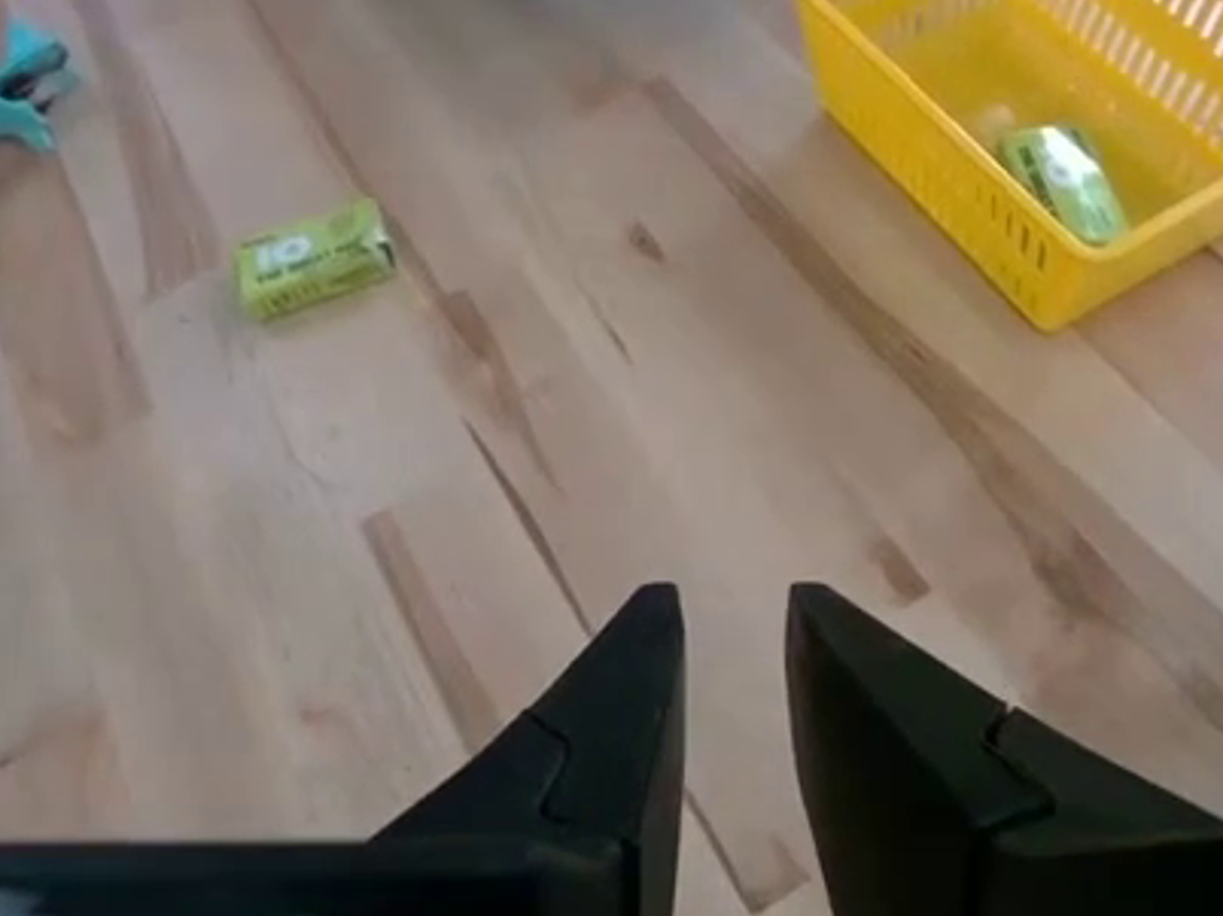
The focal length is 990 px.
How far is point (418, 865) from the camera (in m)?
0.035
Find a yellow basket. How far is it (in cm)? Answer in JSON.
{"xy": [1114, 31], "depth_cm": 33.7}
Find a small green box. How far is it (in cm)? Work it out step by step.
Pixel: (324, 257)
Endpoints: (239, 288), (385, 234)
Apparent size = √((385 − 239)² + (288 − 234)²) = 156 px
Actual size ≈ 5.3 cm
Distance = focal length × actual size / apparent size = 990 × 5.3 / 156 = 33.6 cm
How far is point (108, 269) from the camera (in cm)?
36.6
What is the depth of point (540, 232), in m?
0.350
